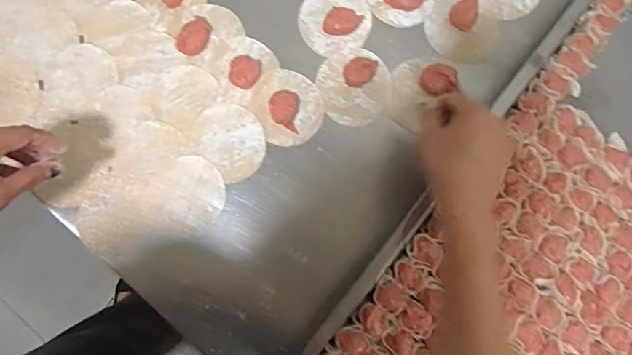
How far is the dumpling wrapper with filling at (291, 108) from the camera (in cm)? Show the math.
Edges: (286, 69), (286, 147)
True span ~ 8.5 cm
Apparent span = 147 - 69 = 78 px
Focal length ~ 500 px
Distance from the camera = focal length * true span / apparent span = 500 * 8.5 / 78 = 54.5 cm
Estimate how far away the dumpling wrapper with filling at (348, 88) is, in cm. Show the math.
Edges: (354, 50), (354, 127)
True span ~ 8.4 cm
Apparent span = 127 - 50 = 77 px
Distance from the camera = focal length * true span / apparent span = 500 * 8.4 / 77 = 54.5 cm
